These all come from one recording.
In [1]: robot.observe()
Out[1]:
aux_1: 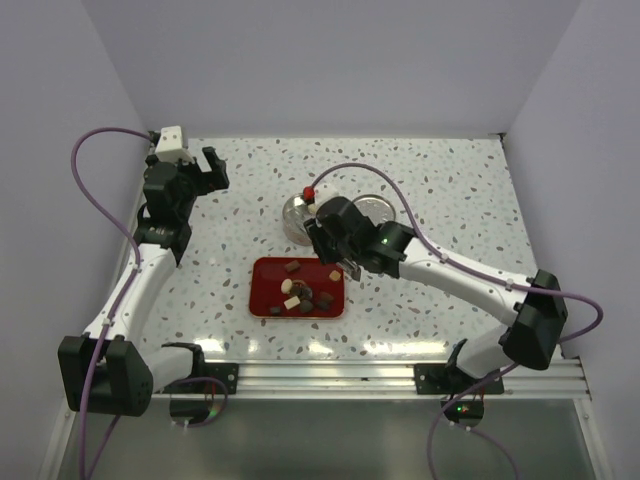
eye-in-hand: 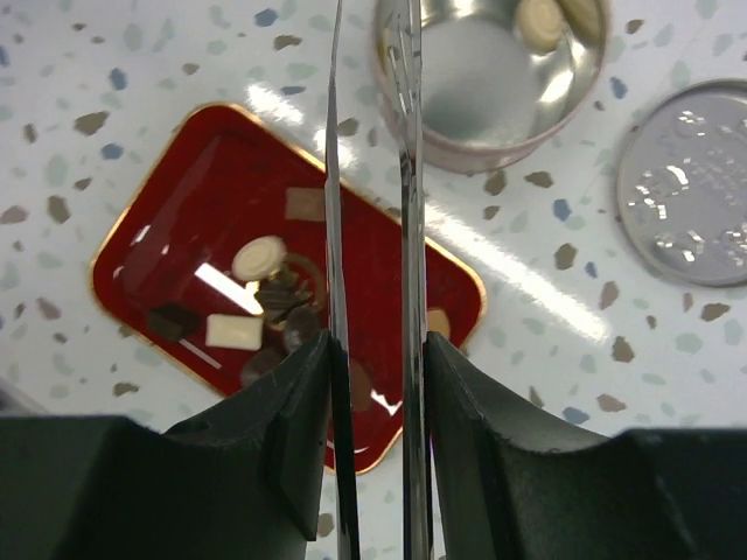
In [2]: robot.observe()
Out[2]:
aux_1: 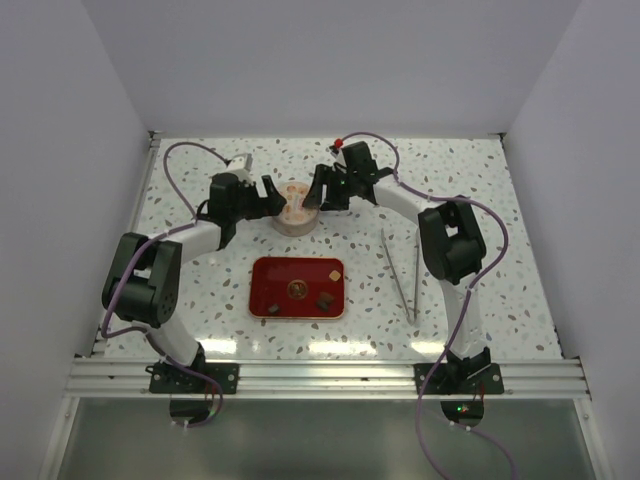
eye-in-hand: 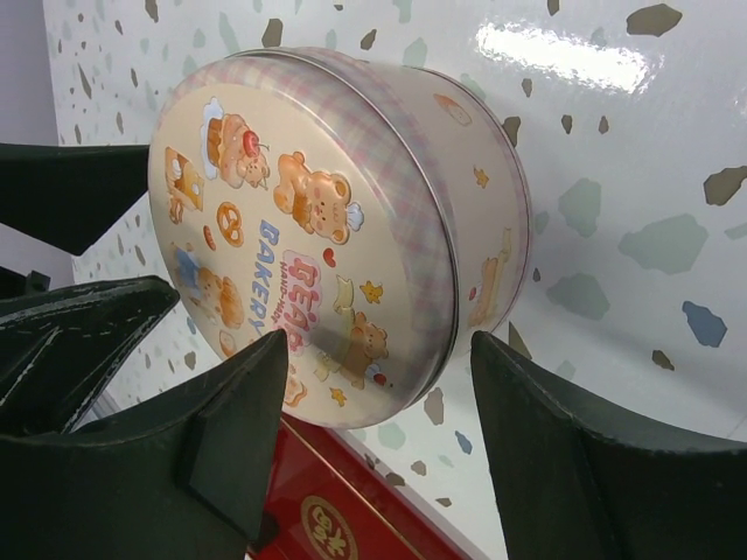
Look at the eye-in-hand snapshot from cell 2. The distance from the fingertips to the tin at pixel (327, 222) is 4cm.
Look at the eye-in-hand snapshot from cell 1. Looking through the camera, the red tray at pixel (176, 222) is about 32cm away.
